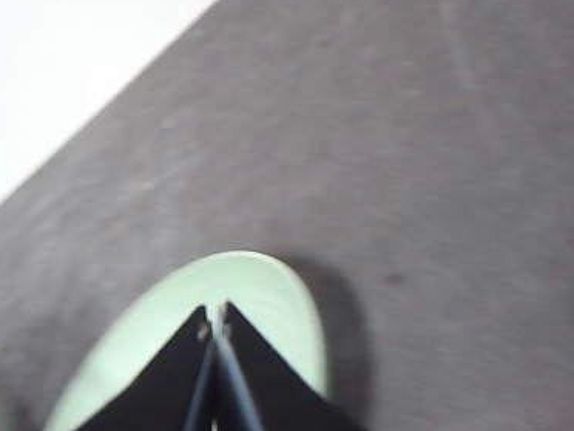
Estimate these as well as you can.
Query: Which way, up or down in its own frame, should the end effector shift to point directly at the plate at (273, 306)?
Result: Shift down.
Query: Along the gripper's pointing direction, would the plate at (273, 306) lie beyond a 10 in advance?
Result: No
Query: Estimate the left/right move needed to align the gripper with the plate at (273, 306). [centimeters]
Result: About 2.9 cm to the right.
